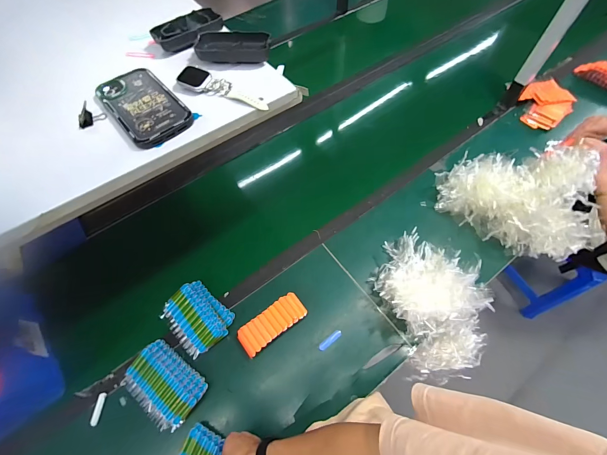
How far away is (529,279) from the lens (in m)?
1.566

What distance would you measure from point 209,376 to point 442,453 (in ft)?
1.773

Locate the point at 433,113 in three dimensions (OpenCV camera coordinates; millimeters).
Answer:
(589, -516, 1253)

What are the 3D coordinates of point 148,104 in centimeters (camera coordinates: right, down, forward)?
(-20.9, -16.6, 37.3)

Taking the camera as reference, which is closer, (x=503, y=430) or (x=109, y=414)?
(x=503, y=430)

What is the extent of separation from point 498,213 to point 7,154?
1095 millimetres

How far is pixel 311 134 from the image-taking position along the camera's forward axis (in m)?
2.014

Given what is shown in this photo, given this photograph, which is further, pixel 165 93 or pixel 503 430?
pixel 165 93

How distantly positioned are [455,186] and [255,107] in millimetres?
655

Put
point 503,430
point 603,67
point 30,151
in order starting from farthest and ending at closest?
1. point 603,67
2. point 30,151
3. point 503,430

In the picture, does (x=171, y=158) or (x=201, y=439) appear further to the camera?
(x=201, y=439)

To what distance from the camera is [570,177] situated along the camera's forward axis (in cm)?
63.7

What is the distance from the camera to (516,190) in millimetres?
689

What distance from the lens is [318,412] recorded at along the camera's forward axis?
0.592m

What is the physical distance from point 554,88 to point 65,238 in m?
1.713

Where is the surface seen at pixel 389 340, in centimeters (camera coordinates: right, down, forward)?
(20.7, 27.3, 66.7)

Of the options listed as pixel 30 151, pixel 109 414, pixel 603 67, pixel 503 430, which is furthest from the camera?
pixel 603 67

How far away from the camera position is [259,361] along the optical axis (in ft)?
2.176

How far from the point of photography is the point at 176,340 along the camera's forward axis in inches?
26.86

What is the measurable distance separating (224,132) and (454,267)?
53.7cm

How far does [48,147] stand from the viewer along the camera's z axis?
580 millimetres

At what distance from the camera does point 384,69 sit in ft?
3.866

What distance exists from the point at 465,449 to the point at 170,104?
1.624 ft
